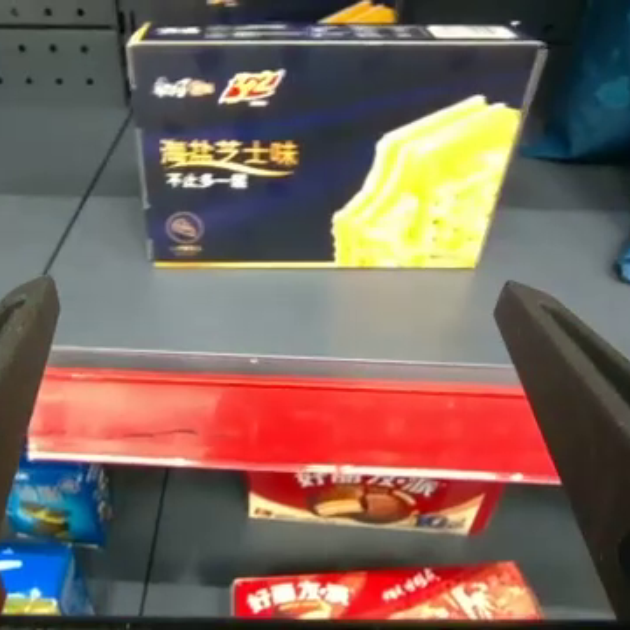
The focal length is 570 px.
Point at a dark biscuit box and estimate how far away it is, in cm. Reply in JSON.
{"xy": [335, 149], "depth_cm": 26.8}
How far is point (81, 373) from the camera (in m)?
0.253
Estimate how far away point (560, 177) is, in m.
0.380
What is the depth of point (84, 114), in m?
0.466
